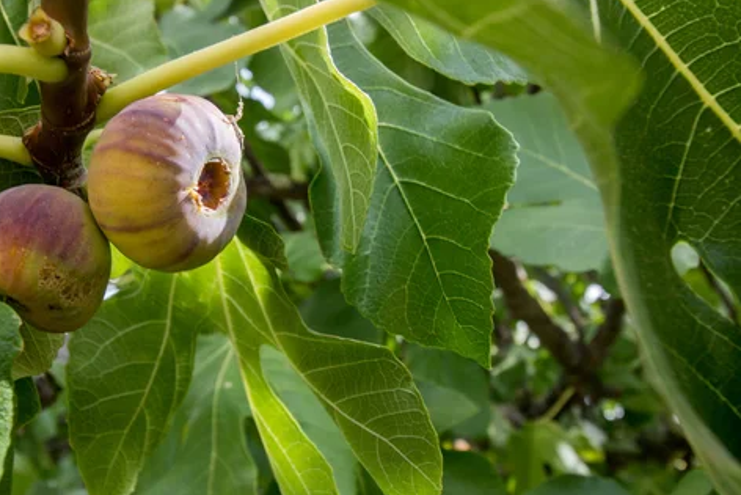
[request] Checking: how far is the spot at column 635, row 33 from my camera right now?
[reply] 34.0 cm
[request] So which is further, the lobed leaf near column 427, row 211 or the spot at column 154, row 176?
[reply] the lobed leaf near column 427, row 211
[request] I'm wondering how far the lobed leaf near column 427, row 211 is from the spot at column 154, row 176.
[reply] 9.8 cm
